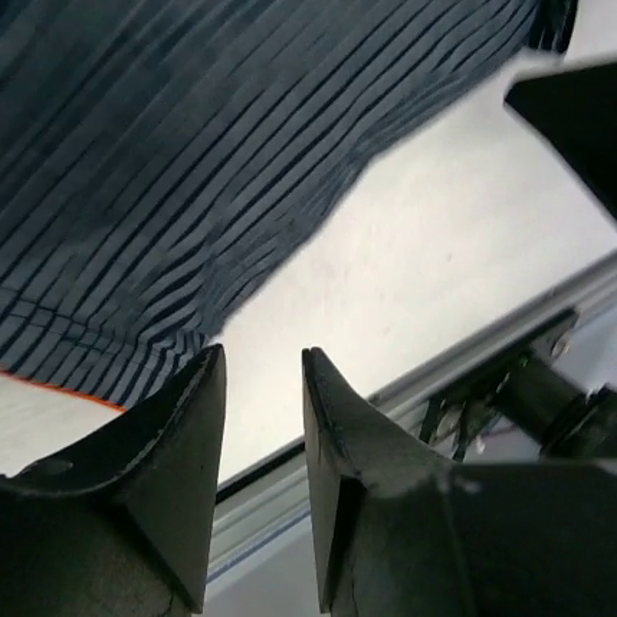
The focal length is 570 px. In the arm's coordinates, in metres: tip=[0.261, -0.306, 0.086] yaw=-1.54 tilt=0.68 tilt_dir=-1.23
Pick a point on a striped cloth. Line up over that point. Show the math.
Striped cloth: pixel (88, 134)
Where the gripper would land: (152, 242)
Gap right in the image ≈ -0.012 m
Gap up in the image ≈ 0.041 m
Image right, in the arm's axes = (cos(yaw), sin(yaw)) = (cos(-1.54), sin(-1.54)) = (0.031, -1.000)
Image up, in the arm's axes = (-sin(yaw), cos(yaw)) = (1.000, 0.031)
Move = gap right × image right + gap up × image up = -0.012 × (0.031, -1.000) + 0.041 × (1.000, 0.031) = (0.041, 0.013) m
New position = tip + move = (0.261, -0.306) + (0.041, 0.013) = (0.302, -0.293) m
Length of the move = √(0.041² + 0.013²) = 0.043 m
Lined up to begin with (within 0.02 m)? 0.043 ≥ 0.02, so no
